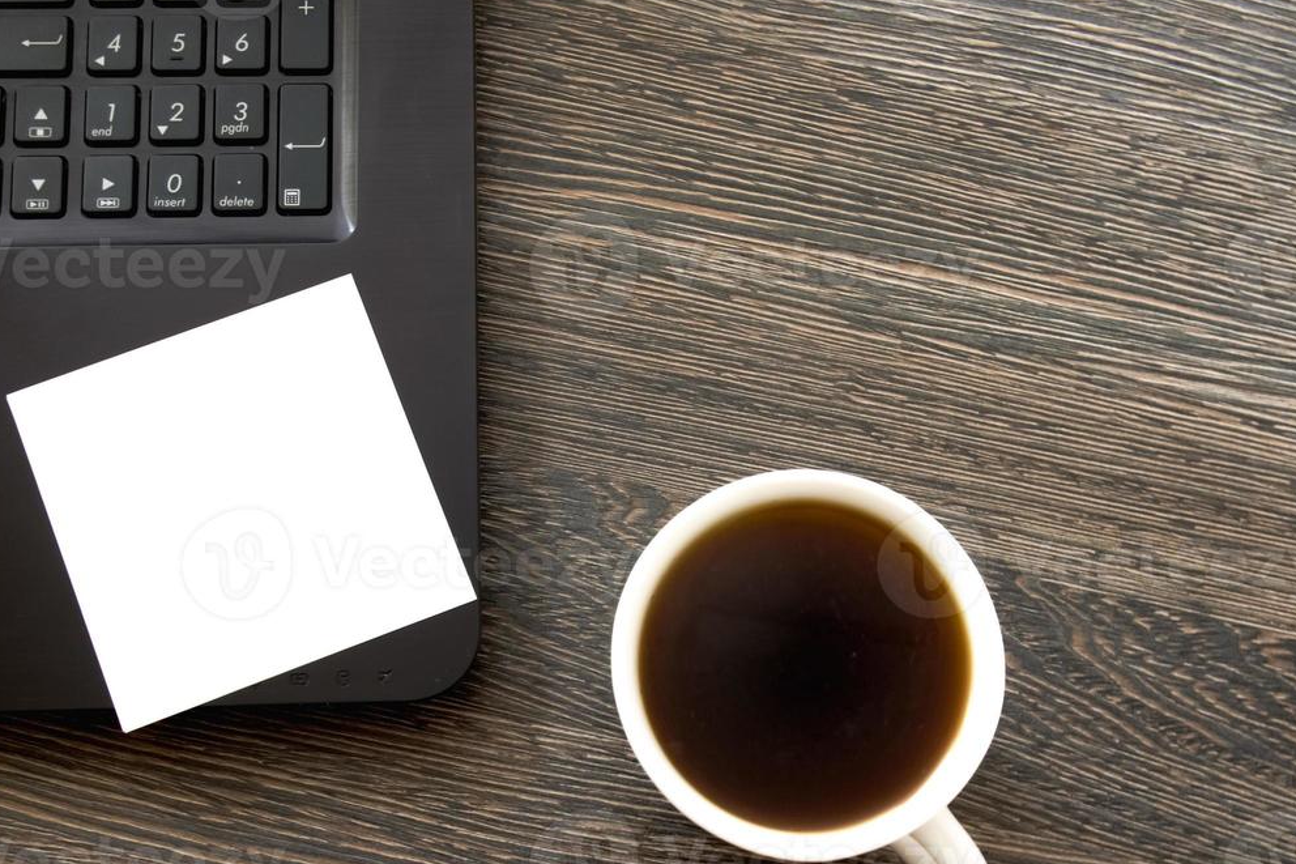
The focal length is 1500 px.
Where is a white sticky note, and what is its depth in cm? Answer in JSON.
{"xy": [238, 503], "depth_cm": 36.1}
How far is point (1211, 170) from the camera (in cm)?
39.7
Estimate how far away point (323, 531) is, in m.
0.360
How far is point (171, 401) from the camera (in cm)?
36.3
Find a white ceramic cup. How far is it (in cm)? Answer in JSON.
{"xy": [903, 586], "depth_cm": 33.2}
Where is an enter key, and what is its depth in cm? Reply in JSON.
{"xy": [305, 149], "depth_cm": 36.2}
